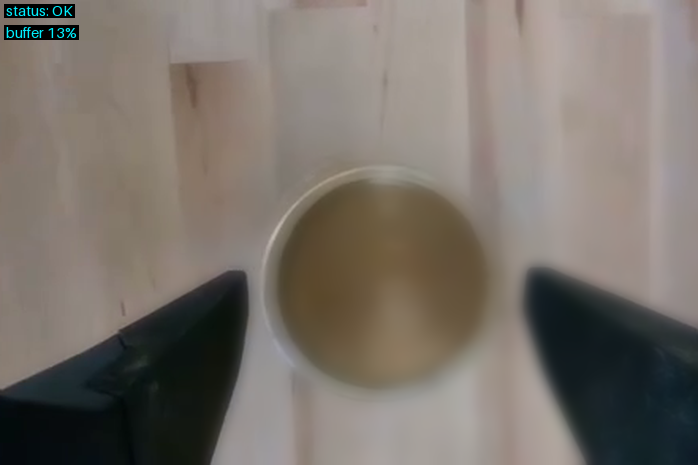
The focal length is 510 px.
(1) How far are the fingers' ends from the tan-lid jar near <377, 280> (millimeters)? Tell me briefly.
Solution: It's 12 mm.
